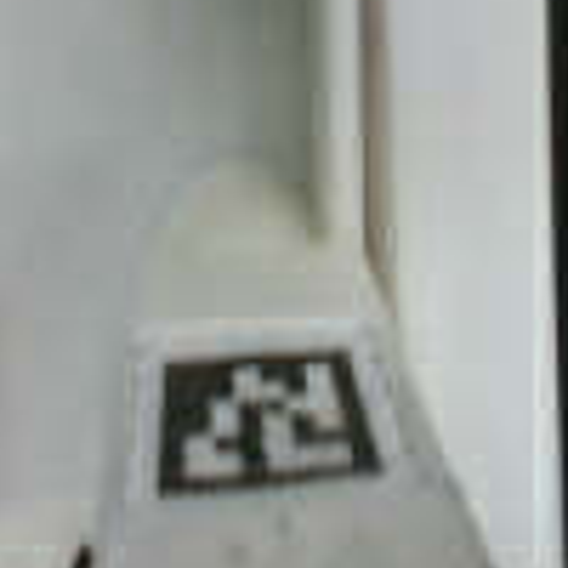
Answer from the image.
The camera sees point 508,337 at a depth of 12 cm.
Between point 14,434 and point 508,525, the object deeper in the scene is point 14,434.
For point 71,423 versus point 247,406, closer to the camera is point 247,406.
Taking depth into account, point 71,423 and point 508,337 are 7 cm apart.
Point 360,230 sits 12 cm from the camera.
